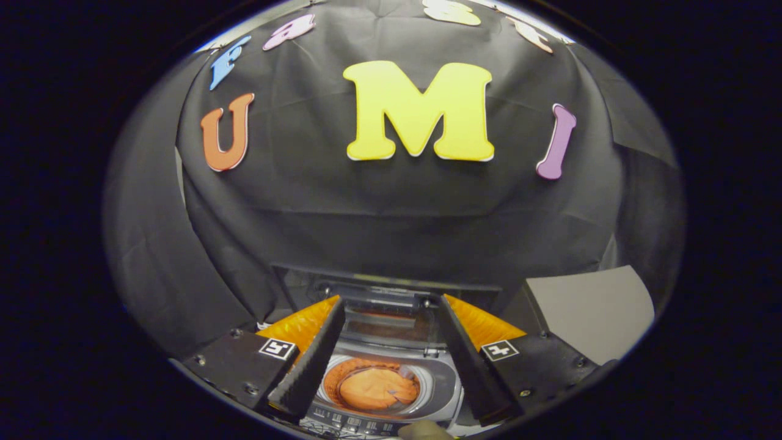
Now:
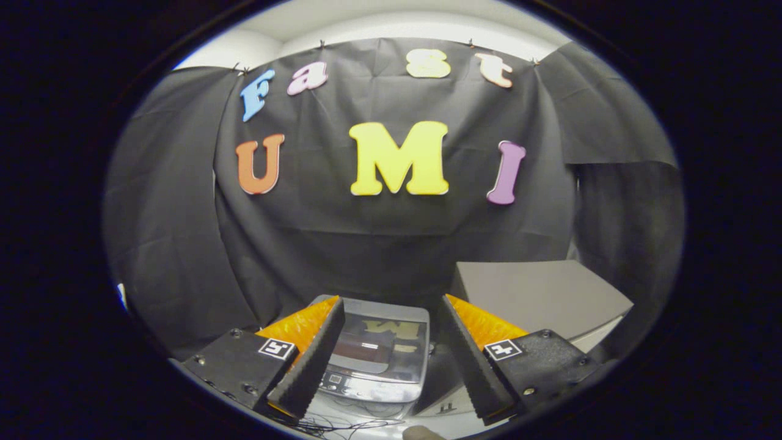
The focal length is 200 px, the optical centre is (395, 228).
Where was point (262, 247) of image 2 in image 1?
[241, 236]
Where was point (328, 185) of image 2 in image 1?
[315, 149]
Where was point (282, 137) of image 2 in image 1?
[252, 95]
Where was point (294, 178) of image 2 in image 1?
[267, 145]
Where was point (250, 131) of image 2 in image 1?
[216, 98]
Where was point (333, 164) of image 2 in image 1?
[320, 120]
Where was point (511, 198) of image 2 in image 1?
[559, 173]
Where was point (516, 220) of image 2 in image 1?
[560, 200]
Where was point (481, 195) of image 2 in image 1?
[530, 165]
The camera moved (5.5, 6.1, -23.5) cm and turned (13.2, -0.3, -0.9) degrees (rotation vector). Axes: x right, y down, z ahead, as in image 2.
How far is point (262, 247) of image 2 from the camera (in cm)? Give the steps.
In image 1: (241, 236)
Lens distortion: too large to triangulate
Estimated depth ≈ 84.5 cm
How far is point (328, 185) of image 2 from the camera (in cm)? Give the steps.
In image 1: (315, 149)
Lens distortion: too large to triangulate
Estimated depth ≈ 74.0 cm
